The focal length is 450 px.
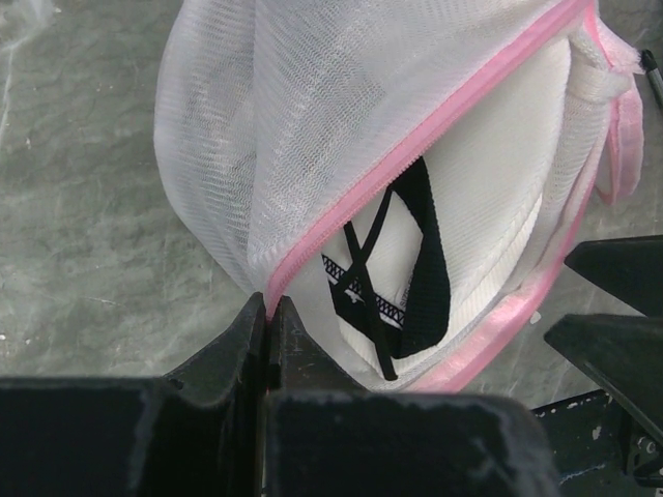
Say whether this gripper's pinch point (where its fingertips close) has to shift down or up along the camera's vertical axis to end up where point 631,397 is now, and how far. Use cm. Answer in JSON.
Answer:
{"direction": "down", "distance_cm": 2.9}

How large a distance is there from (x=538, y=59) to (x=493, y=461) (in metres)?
0.152

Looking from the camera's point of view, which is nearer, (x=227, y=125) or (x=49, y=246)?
(x=227, y=125)

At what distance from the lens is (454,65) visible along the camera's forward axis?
0.128m

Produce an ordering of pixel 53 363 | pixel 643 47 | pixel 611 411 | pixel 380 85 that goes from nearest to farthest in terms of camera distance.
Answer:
pixel 380 85
pixel 53 363
pixel 643 47
pixel 611 411

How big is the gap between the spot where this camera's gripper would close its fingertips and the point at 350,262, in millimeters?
43

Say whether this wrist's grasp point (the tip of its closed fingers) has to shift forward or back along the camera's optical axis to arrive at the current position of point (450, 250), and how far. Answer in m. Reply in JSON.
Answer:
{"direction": "forward", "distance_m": 0.033}

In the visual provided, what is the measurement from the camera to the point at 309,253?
12.4 cm

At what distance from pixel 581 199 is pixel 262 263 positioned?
13.8cm

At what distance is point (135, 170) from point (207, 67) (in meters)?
0.076

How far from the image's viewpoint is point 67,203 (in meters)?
0.193

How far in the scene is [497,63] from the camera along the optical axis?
5.08 inches

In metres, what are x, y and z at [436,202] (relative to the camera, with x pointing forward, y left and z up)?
(0.177, -0.040, 0.018)

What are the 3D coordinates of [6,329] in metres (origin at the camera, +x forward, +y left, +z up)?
(0.191, 0.149, -0.037)

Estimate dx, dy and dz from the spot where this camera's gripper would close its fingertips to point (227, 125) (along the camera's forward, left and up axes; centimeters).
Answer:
(0.4, 1.7, 6.1)

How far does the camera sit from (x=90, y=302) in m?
0.204

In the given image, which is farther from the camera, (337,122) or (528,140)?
(528,140)

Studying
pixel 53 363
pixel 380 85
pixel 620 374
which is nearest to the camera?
pixel 380 85

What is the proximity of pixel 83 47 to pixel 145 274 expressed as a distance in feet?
0.348

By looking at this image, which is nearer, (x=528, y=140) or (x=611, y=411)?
(x=528, y=140)

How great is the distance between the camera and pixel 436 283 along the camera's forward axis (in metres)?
0.181

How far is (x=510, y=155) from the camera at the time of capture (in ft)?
0.555

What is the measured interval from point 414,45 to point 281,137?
0.046 metres

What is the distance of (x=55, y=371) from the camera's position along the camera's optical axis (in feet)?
0.665

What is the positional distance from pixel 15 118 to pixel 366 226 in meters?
0.156

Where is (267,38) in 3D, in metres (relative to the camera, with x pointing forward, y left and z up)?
(0.133, 0.019, 0.063)

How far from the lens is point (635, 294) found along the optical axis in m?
0.199
